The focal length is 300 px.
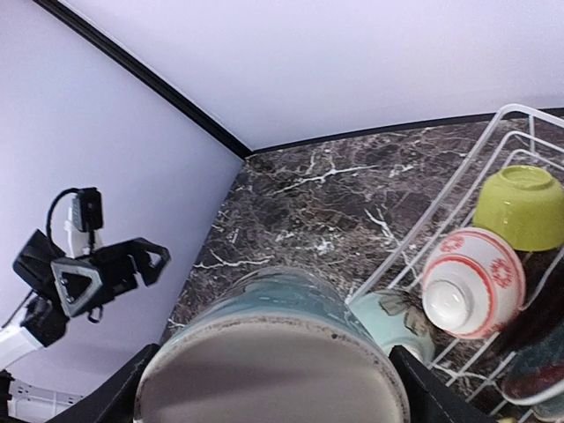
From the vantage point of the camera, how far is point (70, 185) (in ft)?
2.00

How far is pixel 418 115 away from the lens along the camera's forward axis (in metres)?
0.50

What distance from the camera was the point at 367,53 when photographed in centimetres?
42.9

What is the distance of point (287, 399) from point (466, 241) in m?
0.24

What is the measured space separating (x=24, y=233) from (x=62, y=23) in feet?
1.78

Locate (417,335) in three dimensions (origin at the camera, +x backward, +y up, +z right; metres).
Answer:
(-0.246, -0.115, 0.135)

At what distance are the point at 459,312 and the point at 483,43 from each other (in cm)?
36.2

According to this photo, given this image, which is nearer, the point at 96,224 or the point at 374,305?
the point at 374,305

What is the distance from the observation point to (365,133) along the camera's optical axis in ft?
1.87

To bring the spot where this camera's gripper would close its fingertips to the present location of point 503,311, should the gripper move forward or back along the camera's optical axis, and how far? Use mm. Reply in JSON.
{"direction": "forward", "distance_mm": 103}

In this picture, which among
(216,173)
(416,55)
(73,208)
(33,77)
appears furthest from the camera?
(216,173)

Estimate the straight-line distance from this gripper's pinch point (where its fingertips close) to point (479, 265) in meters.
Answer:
0.21

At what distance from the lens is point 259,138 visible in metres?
0.83

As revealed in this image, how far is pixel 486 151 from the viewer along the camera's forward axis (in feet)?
1.20

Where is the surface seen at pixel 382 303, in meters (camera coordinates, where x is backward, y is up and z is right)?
(-0.276, -0.090, 0.108)

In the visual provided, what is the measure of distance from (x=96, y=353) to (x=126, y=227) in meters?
0.35

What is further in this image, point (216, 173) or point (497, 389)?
point (216, 173)

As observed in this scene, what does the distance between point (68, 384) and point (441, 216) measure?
0.92 m

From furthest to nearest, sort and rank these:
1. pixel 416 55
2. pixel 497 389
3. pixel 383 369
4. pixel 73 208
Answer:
pixel 416 55 > pixel 73 208 > pixel 497 389 > pixel 383 369

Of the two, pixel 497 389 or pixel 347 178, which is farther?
pixel 347 178

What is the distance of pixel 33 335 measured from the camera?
322 millimetres

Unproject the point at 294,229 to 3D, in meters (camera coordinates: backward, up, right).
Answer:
(-0.574, -0.033, 0.040)

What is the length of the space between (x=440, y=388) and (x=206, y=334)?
2.50 inches

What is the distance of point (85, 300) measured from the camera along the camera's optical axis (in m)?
0.27

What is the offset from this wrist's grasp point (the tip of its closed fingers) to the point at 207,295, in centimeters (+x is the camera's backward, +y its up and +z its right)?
(-56.7, -13.8, -15.1)

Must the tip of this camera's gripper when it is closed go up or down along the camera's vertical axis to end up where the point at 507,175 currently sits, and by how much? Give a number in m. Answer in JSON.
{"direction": "up", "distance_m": 0.087}

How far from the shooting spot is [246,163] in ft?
2.81
